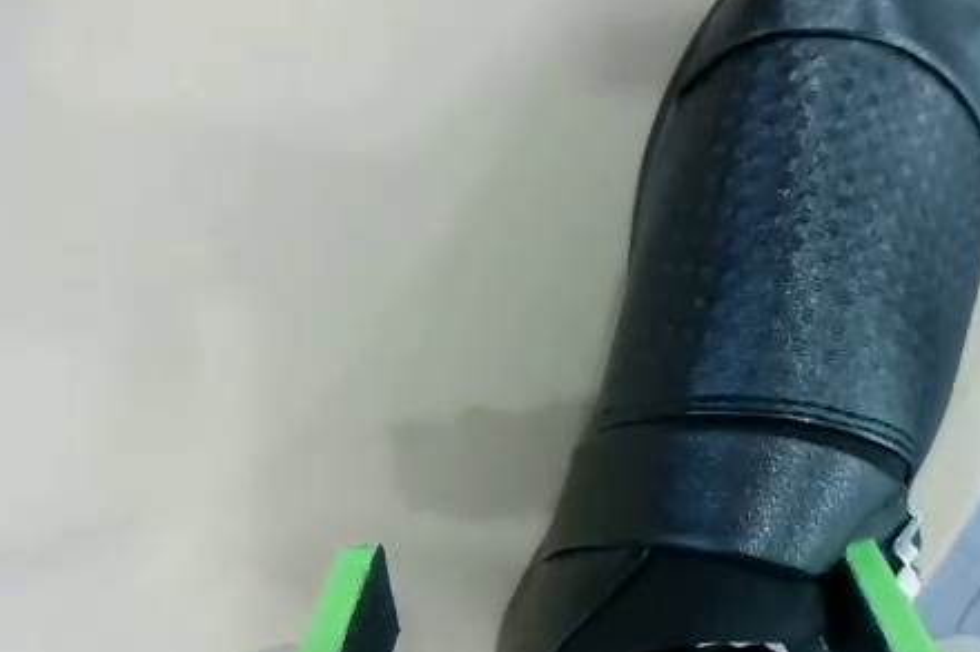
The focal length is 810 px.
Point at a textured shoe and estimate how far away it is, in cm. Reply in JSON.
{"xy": [822, 190], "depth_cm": 14.6}
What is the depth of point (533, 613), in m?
0.156
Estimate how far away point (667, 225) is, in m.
0.164
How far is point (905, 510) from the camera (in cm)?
13.6
